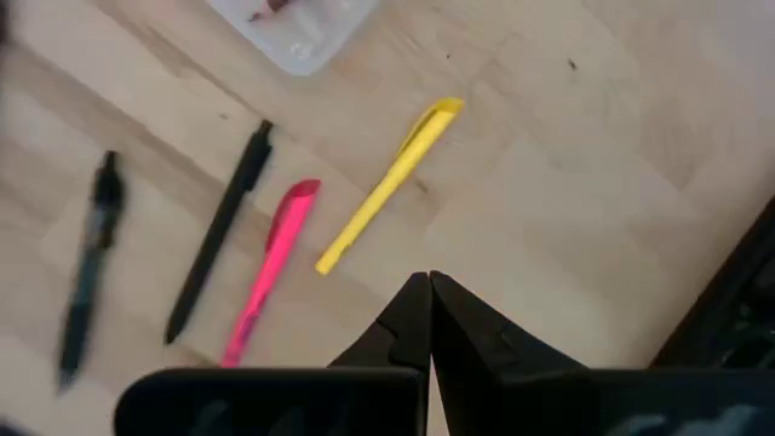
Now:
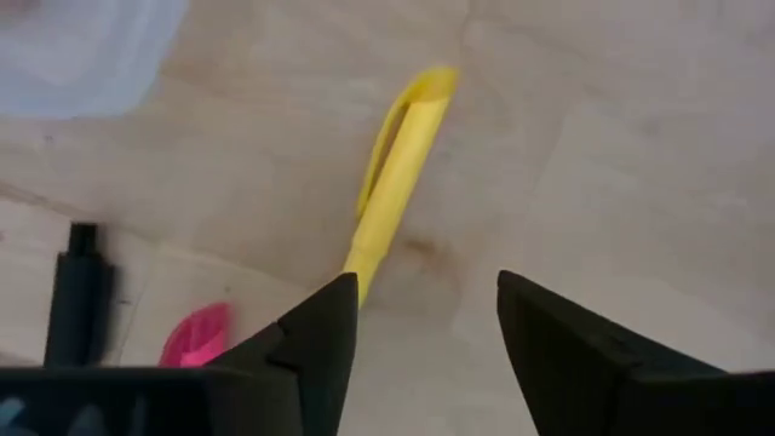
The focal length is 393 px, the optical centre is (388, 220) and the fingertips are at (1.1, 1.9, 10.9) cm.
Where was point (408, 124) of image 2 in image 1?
[433, 120]
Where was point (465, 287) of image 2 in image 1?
[438, 213]
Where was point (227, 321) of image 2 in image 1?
[317, 189]
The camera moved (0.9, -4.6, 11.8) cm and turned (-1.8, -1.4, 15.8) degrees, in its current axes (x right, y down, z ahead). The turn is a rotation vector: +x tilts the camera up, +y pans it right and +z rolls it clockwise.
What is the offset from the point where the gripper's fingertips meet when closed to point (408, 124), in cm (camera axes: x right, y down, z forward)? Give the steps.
In image 1: (433, 120)
Lens distortion: small
With the camera's turn undone = (433, 120) rotated by (1.8, 1.4, -15.8) degrees = (412, 97)
Shift in y = 97 - 124 = -27 px
Pixels from centre = 97 - 220 = -123 px
Depth = (focal length * move down - pixels from centre * move ahead) / shift = (393 * (-4.6) - (-123) * 11.8) / (-27) = (-1807.8 - (-1451.4)) / (-27) = -356.4 / (-27) = 13.2 cm
Right of the camera = (x - centre x) * depth / focal length = (408 - 388) * 13.2 / 393 = 0.7 cm
Down from the camera = (y - centre y) * depth / focal length = (124 - 220) * 13.2 / 393 = -3.2 cm
Offset = (right, down, depth) - fingertips = (0.7, -3.2, 13.2) - (1.1, 1.9, 10.9) = (-0.4, -5.1, 2.3) cm
Between the fingers? no
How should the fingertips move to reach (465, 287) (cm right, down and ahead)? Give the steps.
In image 1: (438, 213)
Lens distortion: small
With the camera's turn undone = (438, 213) rotated by (1.8, 1.4, -15.8) degrees = (442, 186)
Shift in y = 186 - 287 = -101 px
Pixels from centre = 186 - 220 = -34 px
Depth = (focal length * move down - pixels from centre * move ahead) / shift = (393 * (-4.6) - (-34) * 11.8) / (-101) = (-1807.8 - (-401.2)) / (-101) = -1406.6 / (-101) = 13.9 cm
Right of the camera = (x - centre x) * depth / focal length = (465 - 388) * 13.9 / 393 = 2.7 cm
Down from the camera = (y - centre y) * depth / focal length = (287 - 220) * 13.9 / 393 = 2.4 cm
Offset = (right, down, depth) - fingertips = (2.7, 2.4, 13.9) - (1.1, 1.9, 10.9) = (1.6, 0.5, 3.0) cm
Between the fingers? no
